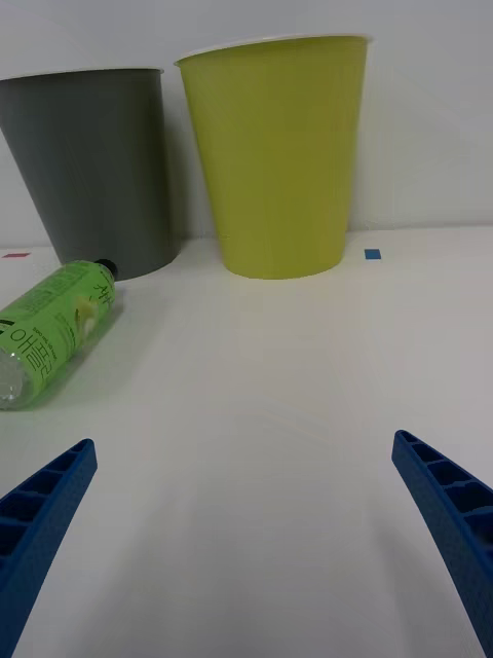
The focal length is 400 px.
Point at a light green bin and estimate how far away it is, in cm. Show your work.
Position in the image: (277, 155)
Edge pixels: (271, 38), (283, 278)
Size in the image = √((283 − 271)² + (278 − 38)²) = 240 px
Actual size ≈ 22.9 cm
Distance from the camera = focal length × actual size / size in the image = 400 × 22.9 / 240 = 38.2 cm
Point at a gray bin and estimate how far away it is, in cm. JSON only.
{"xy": [98, 174], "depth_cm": 44.3}
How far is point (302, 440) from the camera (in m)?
0.246
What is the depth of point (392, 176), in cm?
56.1
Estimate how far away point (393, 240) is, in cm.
55.2
